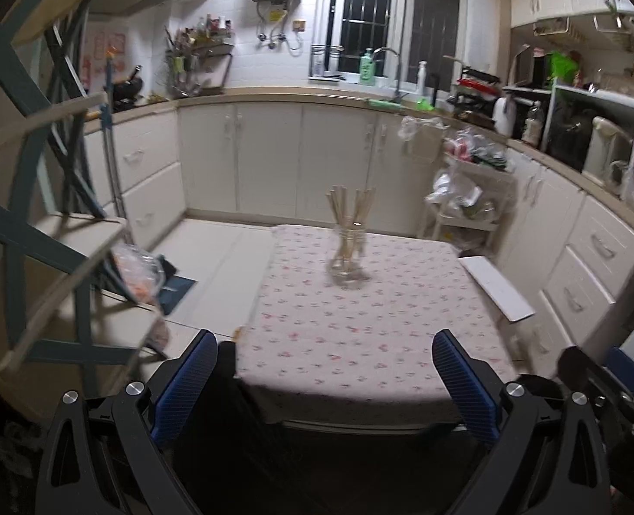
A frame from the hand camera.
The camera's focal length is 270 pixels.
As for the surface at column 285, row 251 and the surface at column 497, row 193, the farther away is the surface at column 497, row 193.
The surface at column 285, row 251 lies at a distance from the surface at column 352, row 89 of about 58.3 inches.
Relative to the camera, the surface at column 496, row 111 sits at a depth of 44.7 inches.
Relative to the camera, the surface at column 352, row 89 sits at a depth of 61.6 inches.
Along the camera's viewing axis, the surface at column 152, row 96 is 57.2 inches out.
